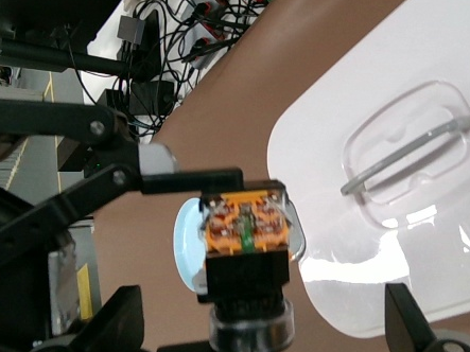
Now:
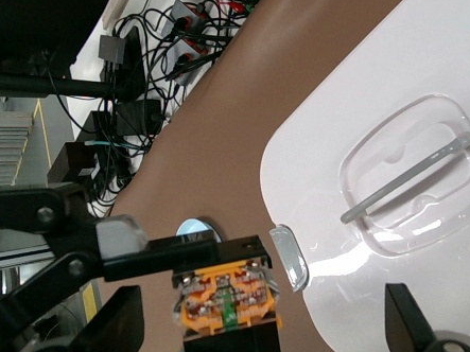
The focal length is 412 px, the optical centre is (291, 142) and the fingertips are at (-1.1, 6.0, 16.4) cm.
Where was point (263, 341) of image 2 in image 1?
[275, 267]
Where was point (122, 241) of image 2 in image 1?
[160, 162]
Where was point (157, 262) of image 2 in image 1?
[189, 182]
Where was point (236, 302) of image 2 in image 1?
[255, 229]
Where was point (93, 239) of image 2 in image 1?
[135, 157]
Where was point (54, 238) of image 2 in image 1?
[101, 151]
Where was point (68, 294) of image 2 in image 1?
[110, 199]
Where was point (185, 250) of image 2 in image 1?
[214, 175]
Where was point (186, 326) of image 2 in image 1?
[209, 243]
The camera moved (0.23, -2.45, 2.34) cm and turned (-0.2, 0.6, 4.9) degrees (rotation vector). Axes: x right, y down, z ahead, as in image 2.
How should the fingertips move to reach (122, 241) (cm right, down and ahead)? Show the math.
In image 1: (160, 162)
Lens distortion: small
Without the rotation = (160, 162) rotated by (0.2, -0.6, -4.9) degrees = (157, 172)
Disparity in y = 172 - 241 = -69 px
Pixels from centre = 172 - 142 = 30 px
Depth = (focal length · move down - pixels from centre · move ahead) / disparity = (412 · (-2.45) - 30 · 2.34) / (-69) = (-1009.4 - 70.2) / (-69) = -1079.6 / (-69) = 15.6 cm
Right of the camera = (x - centre x) · depth / focal length = (122 - 291) · 15.6 / 412 = -6.4 cm
Down from the camera = (y - centre y) · depth / focal length = (241 - 142) · 15.6 / 412 = 3.7 cm
Offset = (right, down, depth) - fingertips = (-6.4, 3.7, 15.6) - (-1.1, 6.0, 16.4) = (-5.3, -2.3, -0.8) cm
If I closed now, would that point be between the fingertips? no
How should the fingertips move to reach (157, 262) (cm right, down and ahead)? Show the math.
In image 1: (189, 182)
Lens distortion: small
Without the rotation = (189, 182) rotated by (0.2, -0.6, -4.9) degrees = (188, 189)
Disparity in y = 189 - 262 = -73 px
Pixels from centre = 189 - 142 = 47 px
Depth = (focal length · move down - pixels from centre · move ahead) / disparity = (412 · (-2.45) - 47 · 2.34) / (-73) = (-1009.4 - 109.98) / (-73) = -1119.38 / (-73) = 15.3 cm
Right of the camera = (x - centre x) · depth / focal length = (157 - 291) · 15.3 / 412 = -5.0 cm
Down from the camera = (y - centre y) · depth / focal length = (262 - 142) · 15.3 / 412 = 4.5 cm
Offset = (right, down, depth) - fingertips = (-5.0, 4.5, 15.3) - (-1.1, 6.0, 16.4) = (-3.9, -1.5, -1.1) cm
If I closed now, would that point be between the fingertips? maybe
